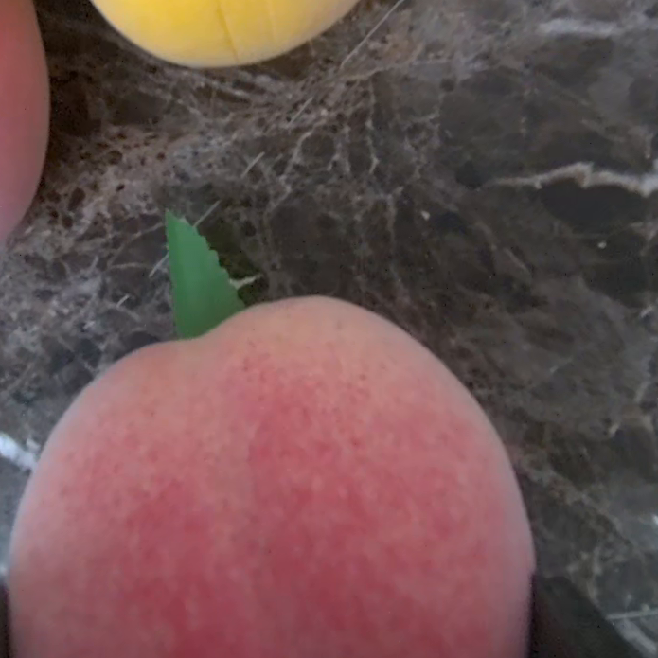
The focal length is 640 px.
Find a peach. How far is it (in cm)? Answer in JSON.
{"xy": [272, 547], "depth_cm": 8.0}
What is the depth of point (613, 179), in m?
0.144
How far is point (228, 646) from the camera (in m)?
0.077
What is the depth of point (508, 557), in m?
0.086
